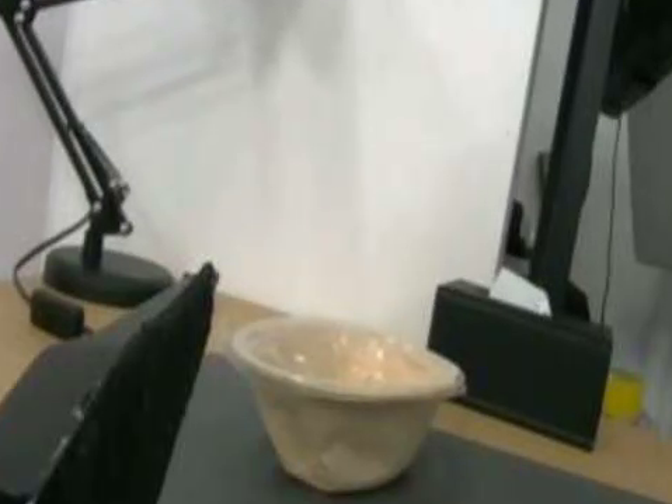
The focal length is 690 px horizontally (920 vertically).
The surface at [486, 413] and the surface at [357, 395]: distance in centimetres? Round it. Number only.

35

How far is the bowl located at [344, 402] from me, looking through this camera in centimetres? Round it. Number only.

44

What distance separates the surface at [260, 14] from the camera in centimetres? Round it. Number only.

100

